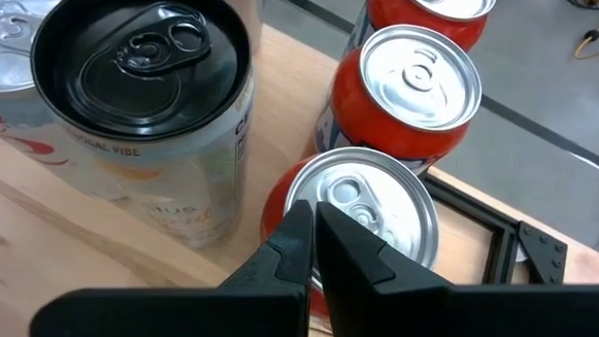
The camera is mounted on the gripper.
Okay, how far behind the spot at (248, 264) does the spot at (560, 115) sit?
Just about 158.6 cm.
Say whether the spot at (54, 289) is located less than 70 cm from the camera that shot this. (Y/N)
Y
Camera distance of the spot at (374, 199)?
Its depth is about 12.4 cm.
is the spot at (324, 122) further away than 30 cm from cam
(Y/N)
N
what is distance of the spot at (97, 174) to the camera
Depth: 16.9 cm.
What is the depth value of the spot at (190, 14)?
Around 9.2 cm.
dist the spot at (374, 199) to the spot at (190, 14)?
Roughly 8.6 cm.
